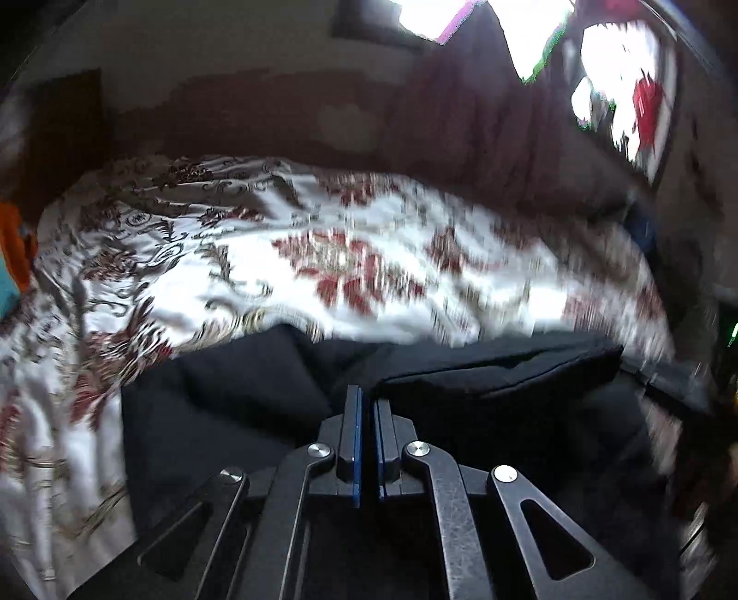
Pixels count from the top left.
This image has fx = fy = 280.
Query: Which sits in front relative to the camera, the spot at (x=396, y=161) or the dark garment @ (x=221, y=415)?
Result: Pretty sure it's the dark garment @ (x=221, y=415).
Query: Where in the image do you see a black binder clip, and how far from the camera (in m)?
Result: There isn't a black binder clip in this view.
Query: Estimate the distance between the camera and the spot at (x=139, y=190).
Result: About 0.49m.
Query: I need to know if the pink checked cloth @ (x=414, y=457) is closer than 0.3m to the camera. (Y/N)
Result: The camera can't see the pink checked cloth from here.
